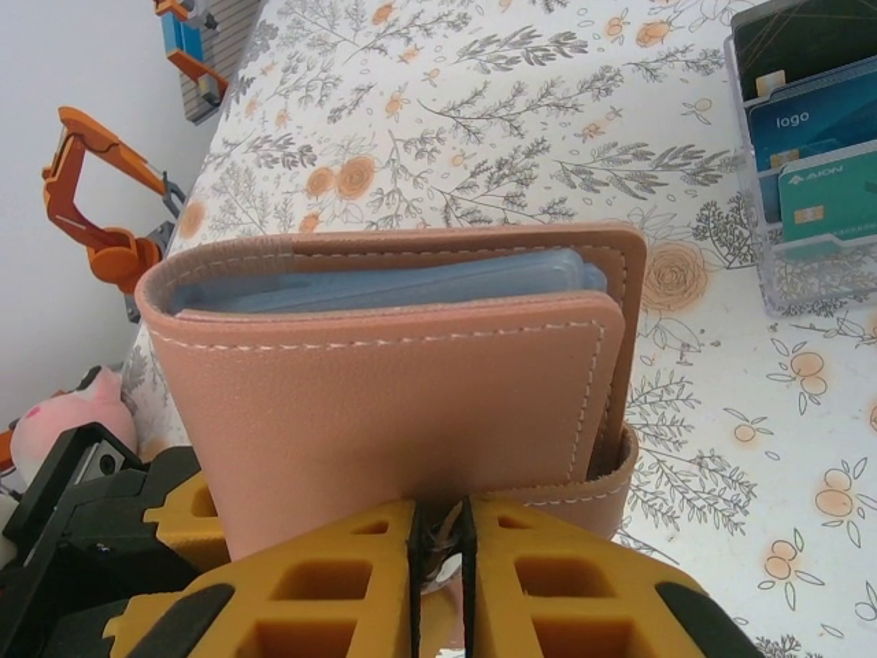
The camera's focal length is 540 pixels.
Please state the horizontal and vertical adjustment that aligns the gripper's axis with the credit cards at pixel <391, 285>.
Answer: Go 1 cm left and 4 cm up.
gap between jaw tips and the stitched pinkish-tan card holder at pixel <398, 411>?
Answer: About 3 cm.
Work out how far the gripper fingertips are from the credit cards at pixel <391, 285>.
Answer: Looks like 4 cm.
